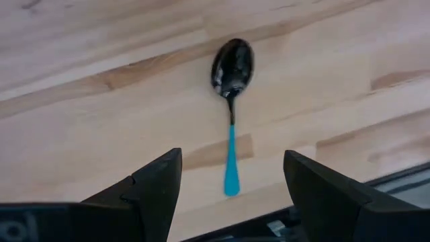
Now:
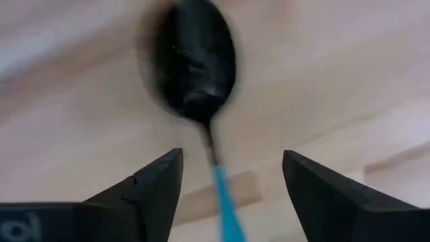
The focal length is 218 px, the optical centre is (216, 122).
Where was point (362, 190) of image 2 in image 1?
on the gripper
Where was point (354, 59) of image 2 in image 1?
[312, 74]
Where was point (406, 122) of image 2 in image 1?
[341, 115]
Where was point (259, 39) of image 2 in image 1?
[265, 58]
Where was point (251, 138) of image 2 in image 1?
[253, 113]
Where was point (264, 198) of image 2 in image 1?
[255, 155]
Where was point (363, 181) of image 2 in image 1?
[316, 152]
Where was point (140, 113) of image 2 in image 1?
[197, 89]
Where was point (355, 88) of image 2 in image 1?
[312, 90]
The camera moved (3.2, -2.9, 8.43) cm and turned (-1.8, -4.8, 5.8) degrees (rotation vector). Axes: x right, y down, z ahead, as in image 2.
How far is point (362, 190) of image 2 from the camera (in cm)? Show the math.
Match in image 1: it moves with the camera, so can't triangulate
Estimated depth ≈ 6.7 cm
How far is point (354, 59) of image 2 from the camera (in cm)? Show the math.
Match in image 1: (312, 74)
Lens distortion: small
Corrected for the turn = (312, 74) rotated by (1.8, 4.8, -5.8) degrees = (330, 54)
Parallax in x = 330 − 354 = -24 px
Pixels from centre = 330 − 216 = 114 px
Depth = (focal length × move right − pixels from centre × move ahead) ÷ parallax = (218 × 3.2 − 114 × 8.43) ÷ (-24) = (697.6 − 961.02) ÷ (-24) = -263.42 ÷ (-24) = 11.0 cm
